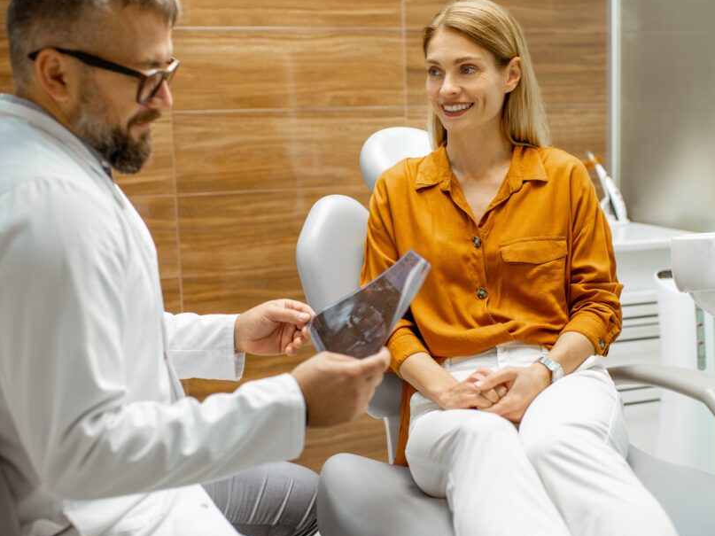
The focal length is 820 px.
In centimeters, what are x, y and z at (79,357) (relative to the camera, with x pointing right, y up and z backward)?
(-32, -10, -96)

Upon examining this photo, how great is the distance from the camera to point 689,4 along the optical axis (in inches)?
119

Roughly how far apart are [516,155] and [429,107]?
267 millimetres

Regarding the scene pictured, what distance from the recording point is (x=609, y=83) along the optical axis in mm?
3501

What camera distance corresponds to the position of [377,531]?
4.70 feet

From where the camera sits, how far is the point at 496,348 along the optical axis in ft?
5.75

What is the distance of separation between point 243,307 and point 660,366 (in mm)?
1789

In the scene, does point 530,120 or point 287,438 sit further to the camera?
point 530,120

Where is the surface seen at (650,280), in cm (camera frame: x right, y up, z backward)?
(103, -4, -287)

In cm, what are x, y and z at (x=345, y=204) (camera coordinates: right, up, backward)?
(-3, 15, -191)

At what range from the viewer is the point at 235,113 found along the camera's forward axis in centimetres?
307

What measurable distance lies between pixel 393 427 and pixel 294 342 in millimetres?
488

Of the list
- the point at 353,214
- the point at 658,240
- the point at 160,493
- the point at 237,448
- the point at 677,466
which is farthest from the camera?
the point at 658,240

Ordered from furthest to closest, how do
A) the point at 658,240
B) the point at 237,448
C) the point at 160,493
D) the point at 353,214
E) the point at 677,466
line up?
the point at 658,240 → the point at 353,214 → the point at 677,466 → the point at 160,493 → the point at 237,448

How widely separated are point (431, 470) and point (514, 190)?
2.20 ft

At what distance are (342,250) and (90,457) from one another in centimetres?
98

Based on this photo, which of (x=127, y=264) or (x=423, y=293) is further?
(x=423, y=293)

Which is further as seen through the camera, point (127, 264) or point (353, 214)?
point (353, 214)

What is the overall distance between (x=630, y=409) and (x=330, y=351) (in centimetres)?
189

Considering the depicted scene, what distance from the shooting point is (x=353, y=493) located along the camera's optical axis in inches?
60.7

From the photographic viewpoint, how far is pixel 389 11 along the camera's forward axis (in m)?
3.15

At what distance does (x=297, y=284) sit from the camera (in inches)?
128

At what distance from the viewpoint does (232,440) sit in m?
1.03
